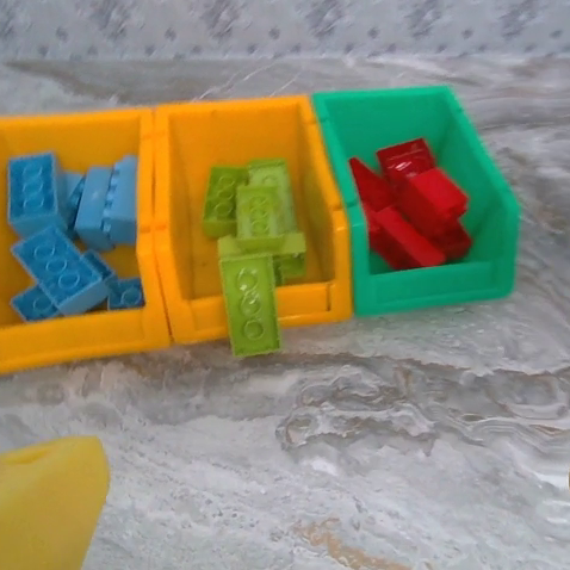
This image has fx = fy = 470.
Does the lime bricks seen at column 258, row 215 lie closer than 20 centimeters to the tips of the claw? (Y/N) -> N
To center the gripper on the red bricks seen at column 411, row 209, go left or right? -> right
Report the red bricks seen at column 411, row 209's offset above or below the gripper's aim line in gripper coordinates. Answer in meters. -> down: 0.031 meters
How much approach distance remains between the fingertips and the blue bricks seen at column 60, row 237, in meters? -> 0.235 meters
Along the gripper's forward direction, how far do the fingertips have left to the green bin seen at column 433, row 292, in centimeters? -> 22.5 centimeters
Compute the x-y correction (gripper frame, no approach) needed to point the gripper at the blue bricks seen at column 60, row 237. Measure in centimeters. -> left: 19.2 centimeters; down: 3.6 centimeters
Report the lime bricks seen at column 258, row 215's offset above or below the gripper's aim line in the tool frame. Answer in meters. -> down: 0.030 meters
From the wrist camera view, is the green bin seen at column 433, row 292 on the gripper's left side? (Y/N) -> N
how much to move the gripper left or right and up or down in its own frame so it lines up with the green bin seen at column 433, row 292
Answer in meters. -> right: 0.067 meters; down: 0.073 meters
